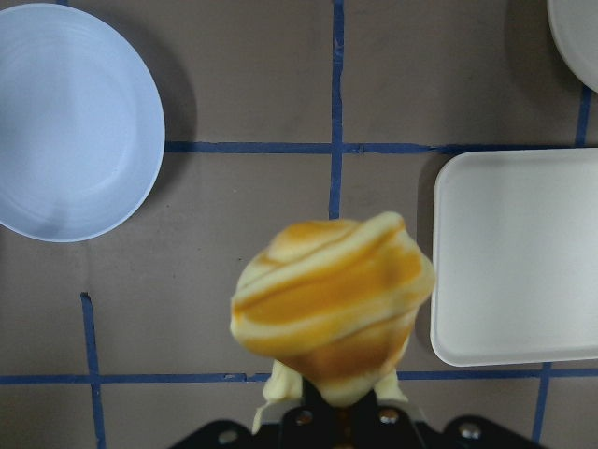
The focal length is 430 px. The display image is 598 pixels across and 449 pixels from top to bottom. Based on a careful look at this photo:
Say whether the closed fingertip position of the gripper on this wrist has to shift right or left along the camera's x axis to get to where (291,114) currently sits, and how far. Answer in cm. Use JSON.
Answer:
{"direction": "left", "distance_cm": 2.3}

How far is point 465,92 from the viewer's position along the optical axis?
40.5 cm

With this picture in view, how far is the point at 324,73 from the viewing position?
0.40 m

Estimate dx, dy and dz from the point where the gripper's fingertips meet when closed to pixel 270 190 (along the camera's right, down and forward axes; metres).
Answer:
(-0.044, -0.090, 0.257)

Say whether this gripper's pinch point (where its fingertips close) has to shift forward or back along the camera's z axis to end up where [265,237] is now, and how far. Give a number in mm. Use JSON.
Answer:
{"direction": "forward", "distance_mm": 267}

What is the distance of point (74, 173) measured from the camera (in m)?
0.40

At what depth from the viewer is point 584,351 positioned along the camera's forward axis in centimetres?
46.4

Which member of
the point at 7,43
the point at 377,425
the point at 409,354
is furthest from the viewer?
the point at 409,354

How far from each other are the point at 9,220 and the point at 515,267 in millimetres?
486

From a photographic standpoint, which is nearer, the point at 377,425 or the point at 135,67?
the point at 377,425

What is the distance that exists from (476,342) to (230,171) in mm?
312

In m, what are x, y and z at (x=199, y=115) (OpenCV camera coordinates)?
(-0.097, -0.098, 0.400)

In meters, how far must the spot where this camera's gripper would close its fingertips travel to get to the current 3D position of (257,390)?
0.33

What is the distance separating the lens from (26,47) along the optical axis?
0.38 meters

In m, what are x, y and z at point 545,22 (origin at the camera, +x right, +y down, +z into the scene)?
(0.221, -0.183, 0.395)

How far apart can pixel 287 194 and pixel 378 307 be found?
30.6cm

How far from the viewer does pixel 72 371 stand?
44.6cm

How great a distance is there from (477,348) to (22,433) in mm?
495

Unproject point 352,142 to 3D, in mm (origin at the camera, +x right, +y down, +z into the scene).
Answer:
(46, -75, 411)

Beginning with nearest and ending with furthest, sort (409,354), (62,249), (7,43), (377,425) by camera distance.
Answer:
(377,425), (7,43), (62,249), (409,354)

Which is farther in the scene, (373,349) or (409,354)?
(409,354)

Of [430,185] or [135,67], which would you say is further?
[430,185]

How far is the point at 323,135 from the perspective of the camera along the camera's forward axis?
1.339ft

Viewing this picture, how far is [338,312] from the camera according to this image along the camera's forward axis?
0.384 feet

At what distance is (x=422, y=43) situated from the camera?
0.40 metres

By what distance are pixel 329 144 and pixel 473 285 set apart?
20.8 cm

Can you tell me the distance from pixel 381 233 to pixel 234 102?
0.31m
